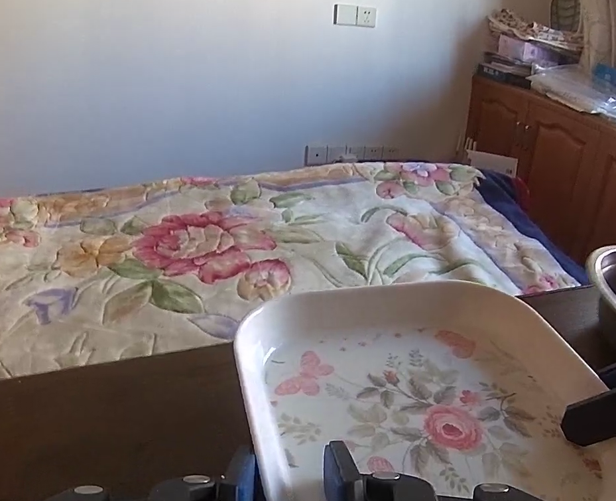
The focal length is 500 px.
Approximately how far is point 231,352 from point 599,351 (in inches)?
8.34

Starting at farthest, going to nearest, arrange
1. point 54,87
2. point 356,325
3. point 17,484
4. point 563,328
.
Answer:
1. point 54,87
2. point 563,328
3. point 356,325
4. point 17,484

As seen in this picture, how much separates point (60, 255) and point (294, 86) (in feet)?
4.090

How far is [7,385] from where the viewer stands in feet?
0.676

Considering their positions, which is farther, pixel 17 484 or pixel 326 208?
pixel 326 208

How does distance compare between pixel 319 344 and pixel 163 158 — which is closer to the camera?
pixel 319 344

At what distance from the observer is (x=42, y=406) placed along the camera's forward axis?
7.76 inches

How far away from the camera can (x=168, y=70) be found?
5.423 feet

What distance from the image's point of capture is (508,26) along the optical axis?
1.784 m

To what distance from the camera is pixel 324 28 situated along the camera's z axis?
5.751ft

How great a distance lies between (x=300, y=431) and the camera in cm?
16.7

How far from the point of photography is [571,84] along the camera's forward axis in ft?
5.117

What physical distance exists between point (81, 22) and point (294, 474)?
1763 mm

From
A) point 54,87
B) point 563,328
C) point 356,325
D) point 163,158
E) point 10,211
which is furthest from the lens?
point 163,158

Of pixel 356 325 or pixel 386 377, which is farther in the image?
pixel 356 325

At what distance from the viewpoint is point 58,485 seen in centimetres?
16.1

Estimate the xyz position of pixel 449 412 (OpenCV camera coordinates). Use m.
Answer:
(0.056, 0.061, 0.180)

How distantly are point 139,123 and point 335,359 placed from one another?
1706 millimetres

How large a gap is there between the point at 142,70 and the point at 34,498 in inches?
67.43

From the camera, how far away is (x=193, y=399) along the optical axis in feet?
0.685

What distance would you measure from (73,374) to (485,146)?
80.48 inches

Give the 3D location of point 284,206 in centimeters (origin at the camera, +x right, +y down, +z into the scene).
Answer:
(-5.1, -9.5, 106.5)

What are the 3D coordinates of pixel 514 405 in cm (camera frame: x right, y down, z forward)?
(8.6, 6.1, 18.3)
